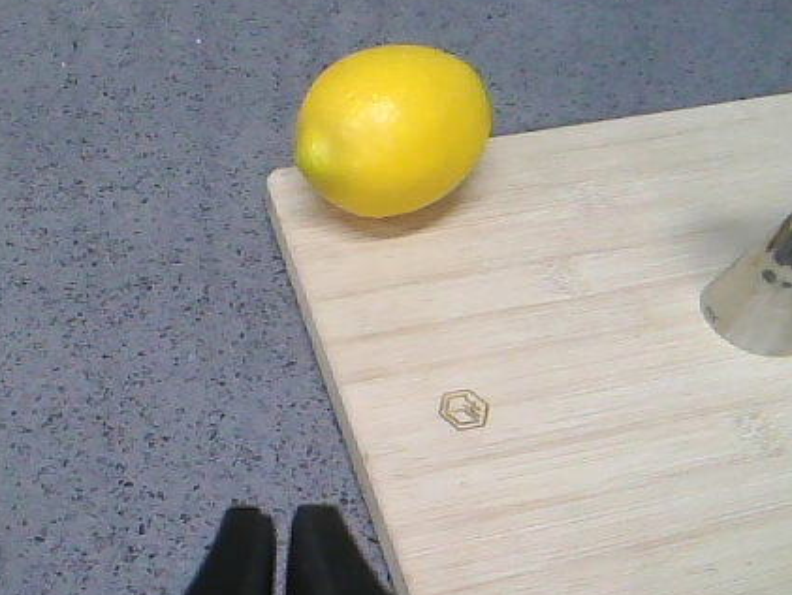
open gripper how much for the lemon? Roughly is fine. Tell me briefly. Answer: Close to 74 millimetres.
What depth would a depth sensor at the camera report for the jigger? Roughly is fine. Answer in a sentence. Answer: It's about 333 millimetres away.
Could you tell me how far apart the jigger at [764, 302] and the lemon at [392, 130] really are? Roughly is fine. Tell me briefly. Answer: Somewhere around 146 millimetres.
